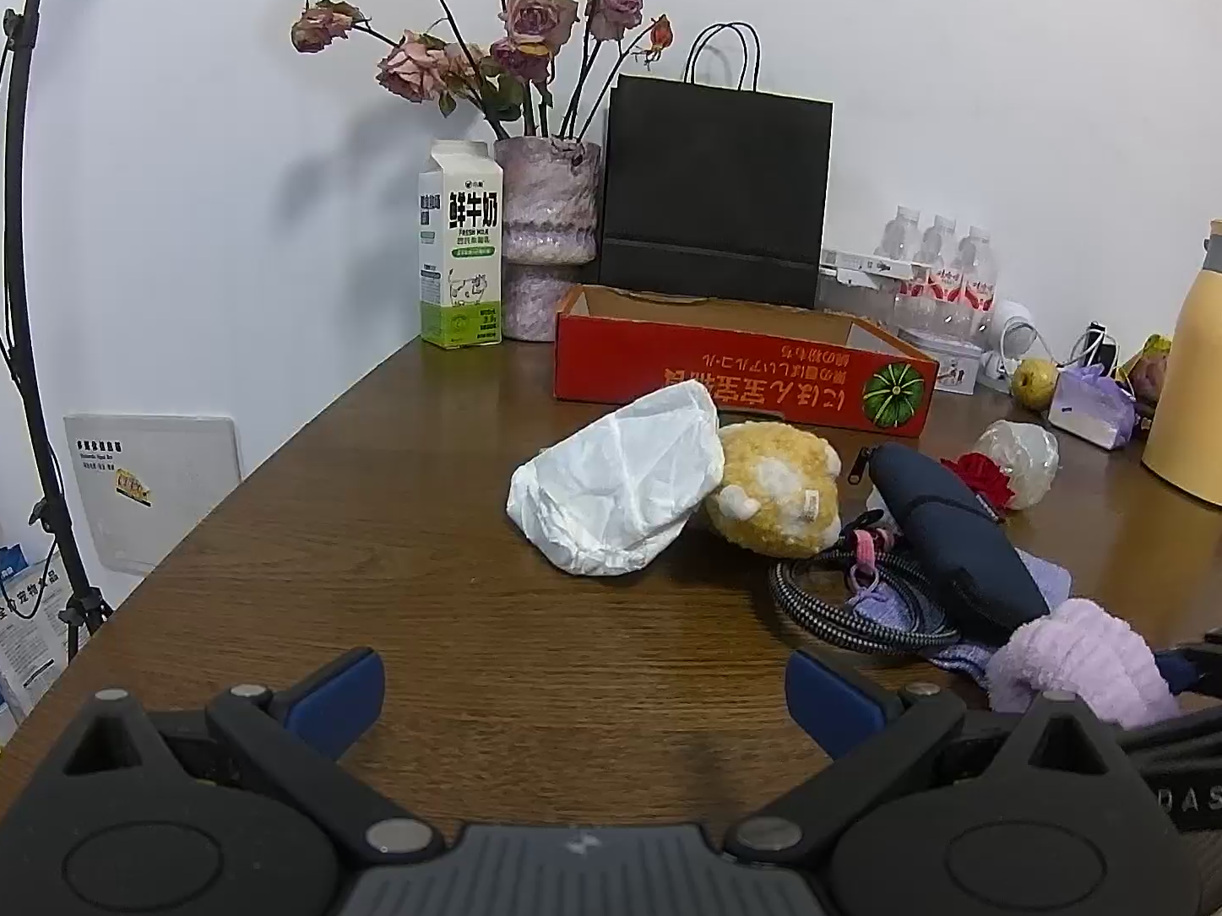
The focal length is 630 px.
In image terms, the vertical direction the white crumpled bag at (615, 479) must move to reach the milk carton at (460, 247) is up.
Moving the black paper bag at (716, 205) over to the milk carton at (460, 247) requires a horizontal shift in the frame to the left.
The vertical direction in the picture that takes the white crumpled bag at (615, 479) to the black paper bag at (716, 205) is up.
